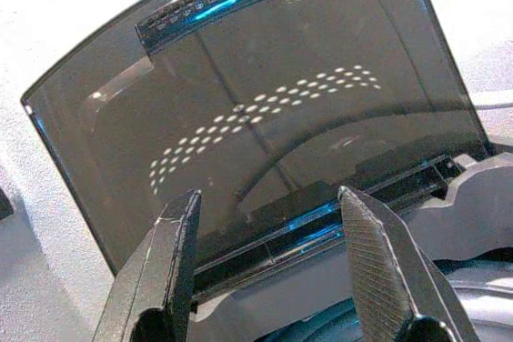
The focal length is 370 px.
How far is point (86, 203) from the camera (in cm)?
38.3
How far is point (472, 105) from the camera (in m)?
0.378
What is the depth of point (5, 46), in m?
0.490
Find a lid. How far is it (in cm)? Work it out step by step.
Pixel: (287, 74)
Edge pixels: (61, 171), (438, 26)
Span in the image = √((438 - 61)² + (171 - 26)²) = 404 px
Actual span ≈ 41.0 cm
Distance from the camera = focal length × actual span / span in the image = 370 × 41.0 / 404 = 37.5 cm
